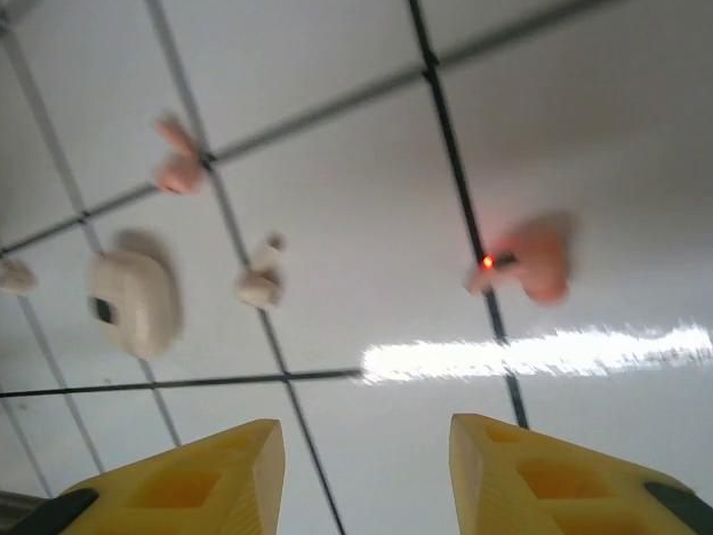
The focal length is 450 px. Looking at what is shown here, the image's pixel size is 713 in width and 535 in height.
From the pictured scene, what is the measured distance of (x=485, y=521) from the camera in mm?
68

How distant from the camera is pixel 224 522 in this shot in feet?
0.190

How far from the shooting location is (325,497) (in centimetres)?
21.9

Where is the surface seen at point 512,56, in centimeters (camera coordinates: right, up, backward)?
(4.4, 6.0, -12.9)

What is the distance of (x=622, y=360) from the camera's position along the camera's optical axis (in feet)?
0.455

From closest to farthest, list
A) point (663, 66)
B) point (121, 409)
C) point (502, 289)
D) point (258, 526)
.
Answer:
1. point (258, 526)
2. point (663, 66)
3. point (502, 289)
4. point (121, 409)

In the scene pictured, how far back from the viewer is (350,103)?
155 millimetres

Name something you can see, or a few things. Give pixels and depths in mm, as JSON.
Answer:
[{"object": "cream earbud", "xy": [259, 281], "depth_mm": 189}, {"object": "cream case", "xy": [131, 301], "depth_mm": 207}, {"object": "pink earbud", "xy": [536, 261], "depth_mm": 132}]

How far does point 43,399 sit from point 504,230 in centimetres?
34.8

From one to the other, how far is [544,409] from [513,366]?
0.061ft

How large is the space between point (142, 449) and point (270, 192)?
20.6cm

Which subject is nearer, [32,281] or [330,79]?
[330,79]

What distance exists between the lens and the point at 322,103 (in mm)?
159

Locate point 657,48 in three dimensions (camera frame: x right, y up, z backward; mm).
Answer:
(76, 55, -114)

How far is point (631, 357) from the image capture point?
0.137 metres

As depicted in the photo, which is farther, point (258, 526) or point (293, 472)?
point (293, 472)

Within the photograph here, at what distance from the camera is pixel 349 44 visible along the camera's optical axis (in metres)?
0.149

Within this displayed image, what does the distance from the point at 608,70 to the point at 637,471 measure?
0.102 meters
